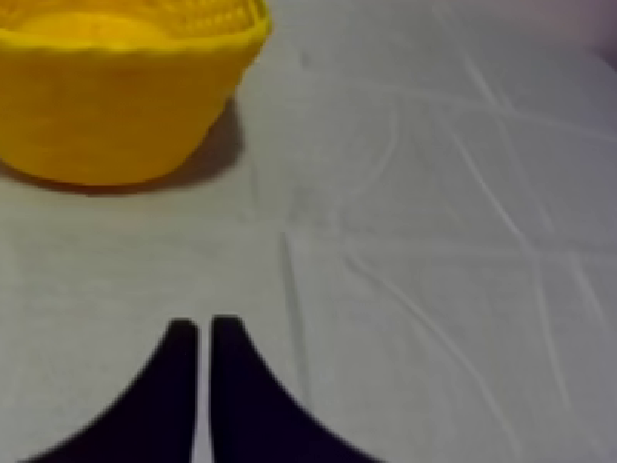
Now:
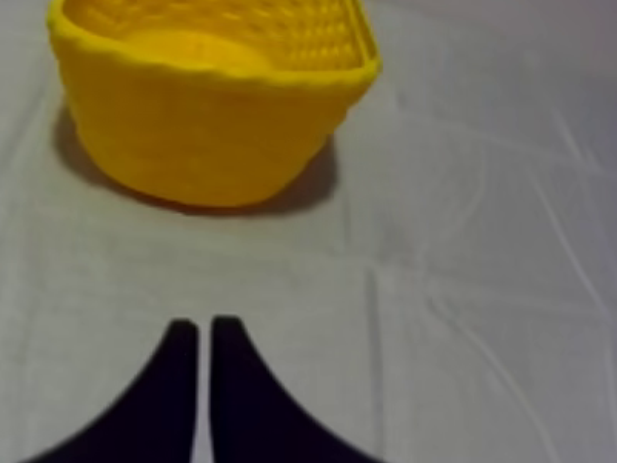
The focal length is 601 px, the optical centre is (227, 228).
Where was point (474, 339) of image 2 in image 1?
[397, 292]
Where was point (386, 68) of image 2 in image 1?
[280, 27]
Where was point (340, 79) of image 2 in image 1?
[228, 41]
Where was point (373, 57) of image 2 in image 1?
[263, 17]
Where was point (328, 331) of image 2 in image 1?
[244, 298]
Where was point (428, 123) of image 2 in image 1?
[333, 81]
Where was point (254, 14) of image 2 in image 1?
out of view
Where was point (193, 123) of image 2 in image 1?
[84, 103]
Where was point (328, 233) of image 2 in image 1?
[236, 199]
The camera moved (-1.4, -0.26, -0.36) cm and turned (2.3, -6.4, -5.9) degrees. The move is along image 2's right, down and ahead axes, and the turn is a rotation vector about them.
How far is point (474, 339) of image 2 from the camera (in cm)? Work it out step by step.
In image 1: (397, 292)
Lens distortion: too large to triangulate
Depth ≈ 31.3 cm
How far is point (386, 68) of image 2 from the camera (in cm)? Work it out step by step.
In image 1: (280, 27)
Lens distortion: too large to triangulate
Depth ≈ 48.1 cm
